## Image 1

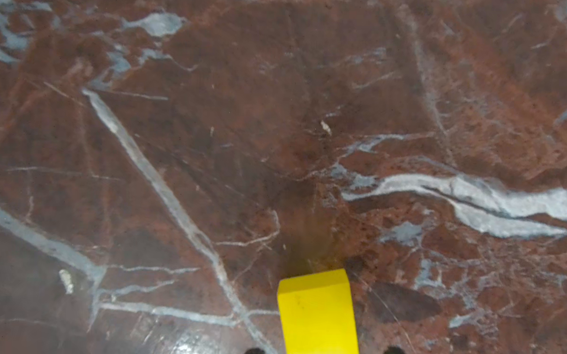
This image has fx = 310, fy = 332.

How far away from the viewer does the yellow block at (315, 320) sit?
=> 103 mm
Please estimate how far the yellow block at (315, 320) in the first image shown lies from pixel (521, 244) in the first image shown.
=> 81 mm
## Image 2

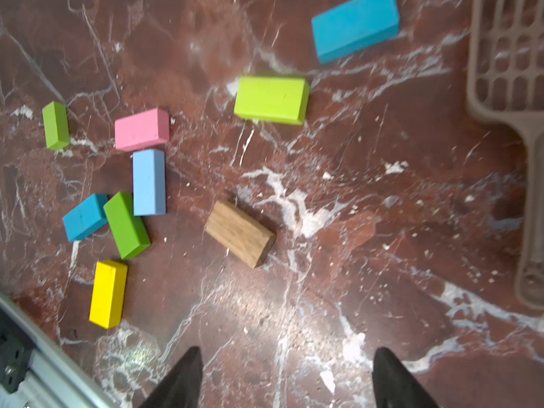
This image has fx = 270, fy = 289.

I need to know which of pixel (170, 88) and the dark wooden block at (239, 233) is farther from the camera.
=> pixel (170, 88)
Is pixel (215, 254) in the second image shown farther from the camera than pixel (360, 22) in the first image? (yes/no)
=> yes
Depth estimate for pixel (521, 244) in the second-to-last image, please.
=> 106 mm
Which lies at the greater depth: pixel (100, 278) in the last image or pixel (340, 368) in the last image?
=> pixel (100, 278) in the last image
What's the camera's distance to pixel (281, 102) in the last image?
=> 217 mm
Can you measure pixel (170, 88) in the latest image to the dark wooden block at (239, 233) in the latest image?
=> 167 mm
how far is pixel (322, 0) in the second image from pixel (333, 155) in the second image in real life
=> 123 mm
